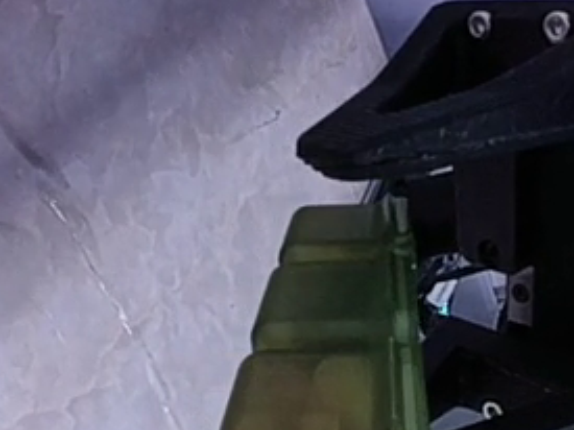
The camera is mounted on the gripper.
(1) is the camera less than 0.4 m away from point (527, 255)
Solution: yep
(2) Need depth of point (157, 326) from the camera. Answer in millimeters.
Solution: 290 mm.
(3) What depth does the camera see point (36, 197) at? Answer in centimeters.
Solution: I'd say 24.2 cm.
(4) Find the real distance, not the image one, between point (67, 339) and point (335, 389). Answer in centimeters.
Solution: Estimated: 18.1 cm.
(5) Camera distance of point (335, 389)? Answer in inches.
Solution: About 3.3 in from the camera.
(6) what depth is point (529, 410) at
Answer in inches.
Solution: About 6.0 in from the camera.
